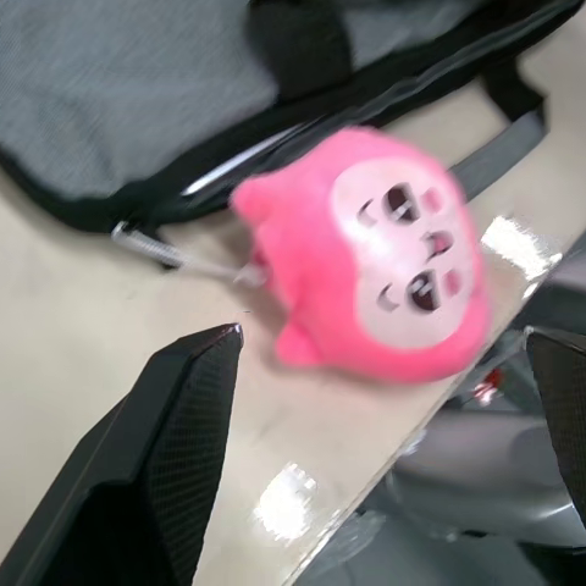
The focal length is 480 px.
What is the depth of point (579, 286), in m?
0.535
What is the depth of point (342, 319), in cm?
16.7
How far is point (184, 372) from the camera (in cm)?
7.4
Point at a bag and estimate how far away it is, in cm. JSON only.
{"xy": [127, 112], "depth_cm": 20.6}
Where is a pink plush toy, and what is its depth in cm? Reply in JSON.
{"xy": [366, 247], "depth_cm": 16.1}
